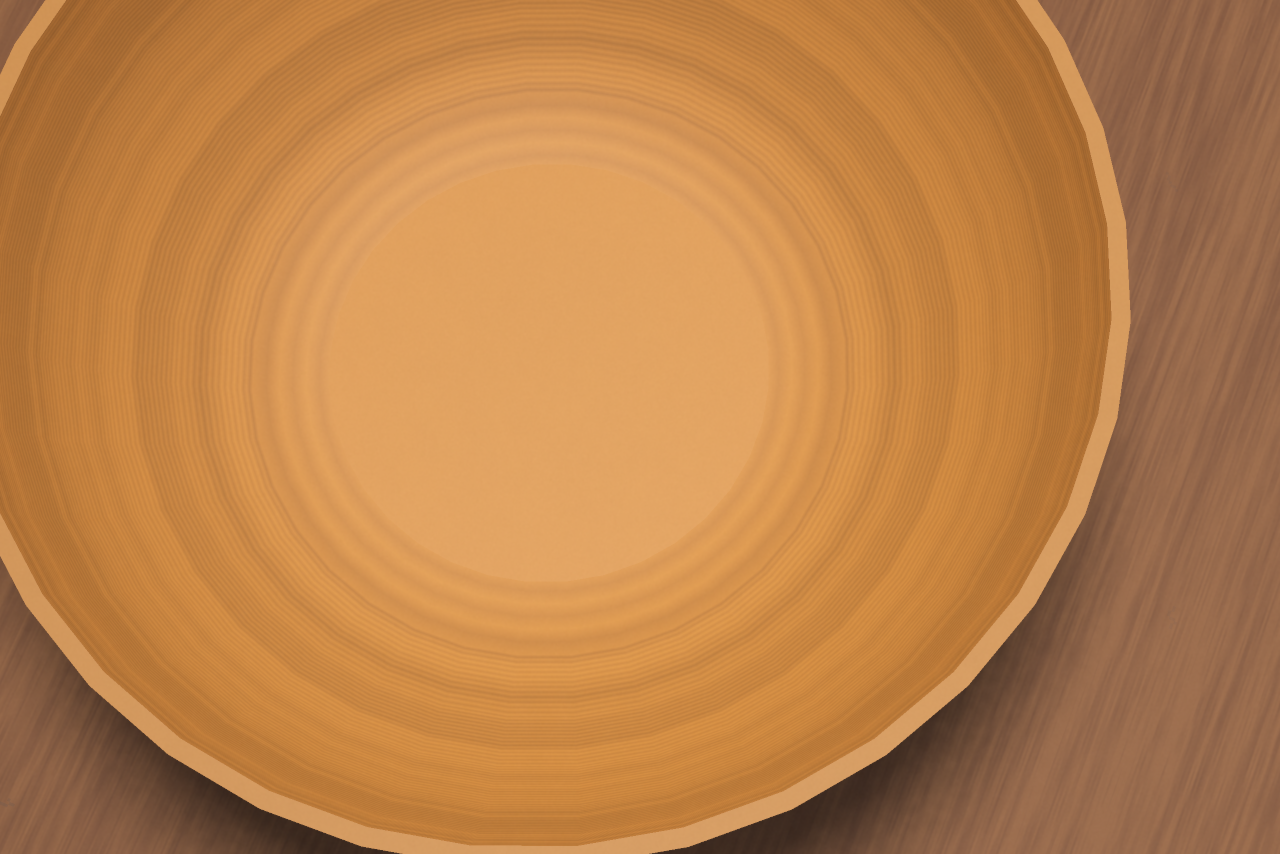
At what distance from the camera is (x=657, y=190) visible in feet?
1.657

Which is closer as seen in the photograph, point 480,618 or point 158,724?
point 158,724

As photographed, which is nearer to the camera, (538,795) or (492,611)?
(538,795)

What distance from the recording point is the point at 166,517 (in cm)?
47.4

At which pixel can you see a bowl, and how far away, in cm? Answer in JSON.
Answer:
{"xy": [546, 391], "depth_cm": 49.4}

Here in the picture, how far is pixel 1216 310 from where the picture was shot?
50.1 cm

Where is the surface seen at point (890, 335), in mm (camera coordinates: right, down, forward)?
(43, -16, 489)

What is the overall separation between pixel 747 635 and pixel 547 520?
41 millimetres

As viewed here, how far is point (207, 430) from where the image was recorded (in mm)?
486

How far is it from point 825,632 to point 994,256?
0.070 metres

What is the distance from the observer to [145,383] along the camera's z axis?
482 mm

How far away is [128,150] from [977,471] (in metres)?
0.154

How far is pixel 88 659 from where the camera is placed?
432 millimetres

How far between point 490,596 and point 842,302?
0.080m

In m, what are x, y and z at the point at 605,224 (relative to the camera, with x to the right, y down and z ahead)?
(-0.006, -0.036, 0.503)

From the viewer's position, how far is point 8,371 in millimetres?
459

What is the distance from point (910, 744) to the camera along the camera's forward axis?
1.571 feet

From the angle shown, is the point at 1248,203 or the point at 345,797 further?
the point at 1248,203
